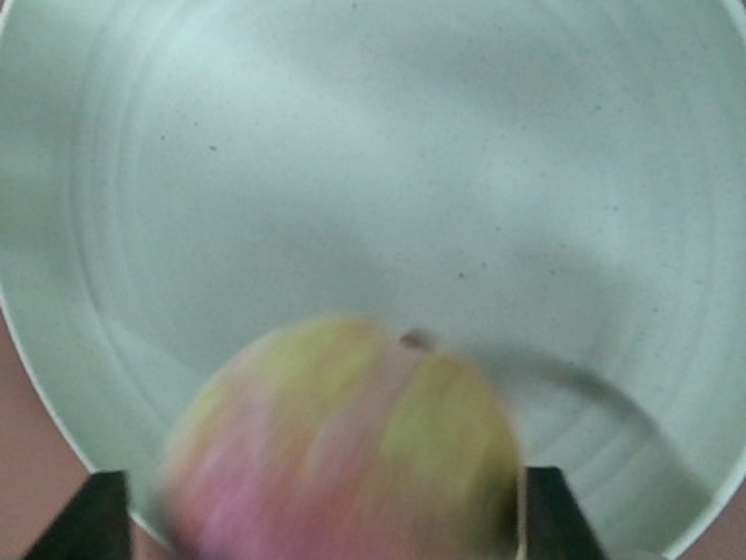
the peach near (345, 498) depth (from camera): 132 millimetres
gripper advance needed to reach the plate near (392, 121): 44 millimetres
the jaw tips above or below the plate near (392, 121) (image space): below
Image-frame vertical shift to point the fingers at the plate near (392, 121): up
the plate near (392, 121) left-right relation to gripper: right
